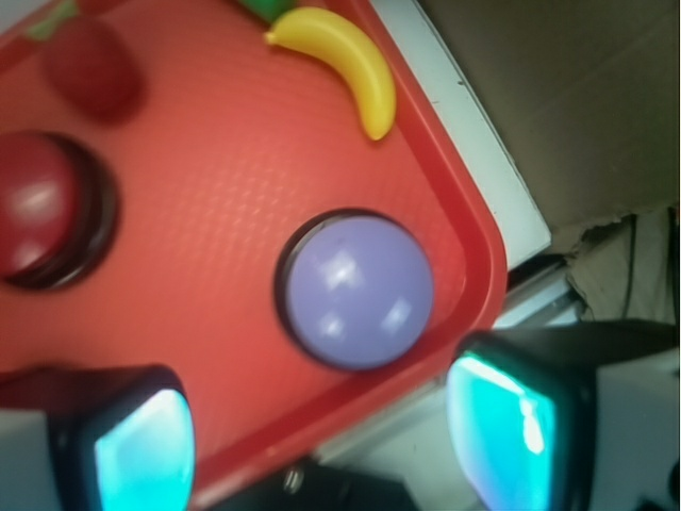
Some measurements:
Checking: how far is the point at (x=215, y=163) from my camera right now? Roughly 198mm.
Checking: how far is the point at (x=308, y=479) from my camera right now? Roughly 177mm.
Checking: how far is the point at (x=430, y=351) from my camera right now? Roughly 190mm.
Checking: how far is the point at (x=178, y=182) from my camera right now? Roughly 195mm.
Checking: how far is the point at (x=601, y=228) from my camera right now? Roughly 205mm.
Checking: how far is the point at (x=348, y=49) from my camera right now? Roughly 184mm.
